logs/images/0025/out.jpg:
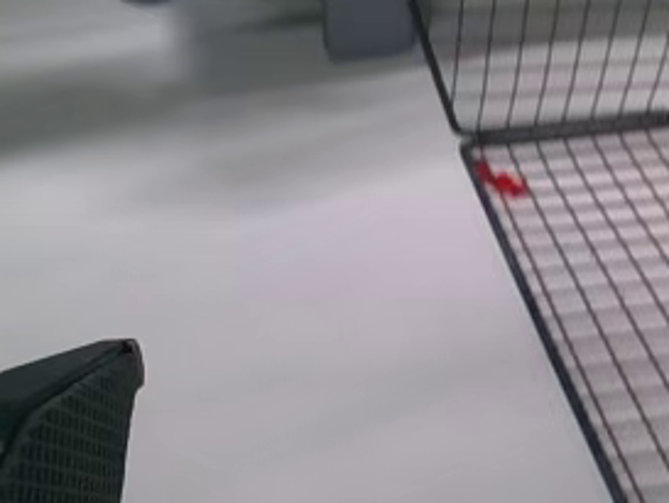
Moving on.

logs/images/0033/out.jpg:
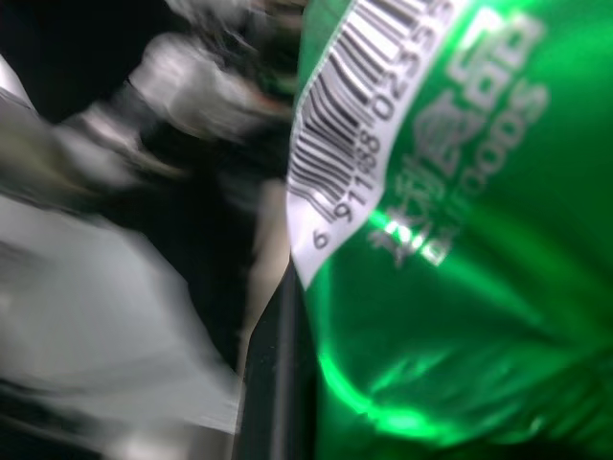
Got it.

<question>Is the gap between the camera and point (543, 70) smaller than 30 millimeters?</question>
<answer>No.</answer>
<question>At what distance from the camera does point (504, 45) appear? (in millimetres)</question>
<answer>65 millimeters.</answer>
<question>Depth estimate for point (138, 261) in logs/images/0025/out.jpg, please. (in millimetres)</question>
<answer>359 millimeters.</answer>
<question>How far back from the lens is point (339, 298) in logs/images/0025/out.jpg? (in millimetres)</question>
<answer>342 millimeters.</answer>
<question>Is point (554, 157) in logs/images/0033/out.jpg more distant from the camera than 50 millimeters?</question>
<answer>Yes.</answer>
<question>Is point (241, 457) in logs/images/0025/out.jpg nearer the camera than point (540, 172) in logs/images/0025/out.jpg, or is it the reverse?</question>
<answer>Point (241, 457) in logs/images/0025/out.jpg.</answer>
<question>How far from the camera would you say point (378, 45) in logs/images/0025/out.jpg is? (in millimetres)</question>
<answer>475 millimeters.</answer>
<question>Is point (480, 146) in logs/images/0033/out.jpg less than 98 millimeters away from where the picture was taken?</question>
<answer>Yes.</answer>
